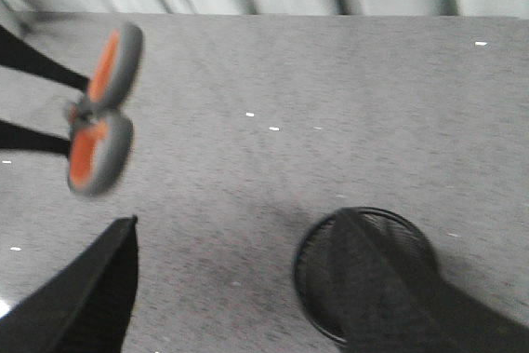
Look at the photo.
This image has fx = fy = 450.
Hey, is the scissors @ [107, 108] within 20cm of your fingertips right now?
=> Yep
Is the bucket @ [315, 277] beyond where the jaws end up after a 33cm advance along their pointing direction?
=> Nope
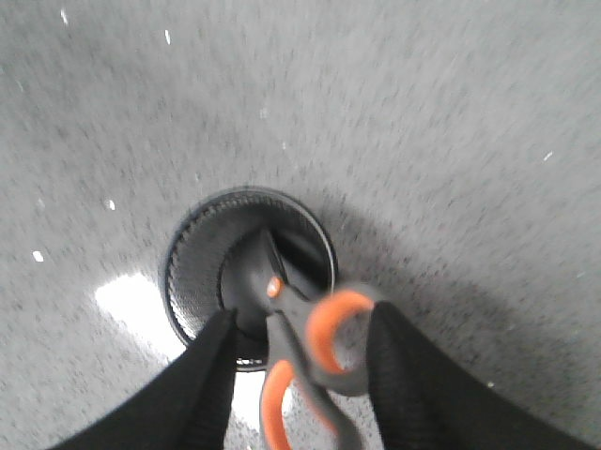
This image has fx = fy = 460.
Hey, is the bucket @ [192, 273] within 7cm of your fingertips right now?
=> Nope
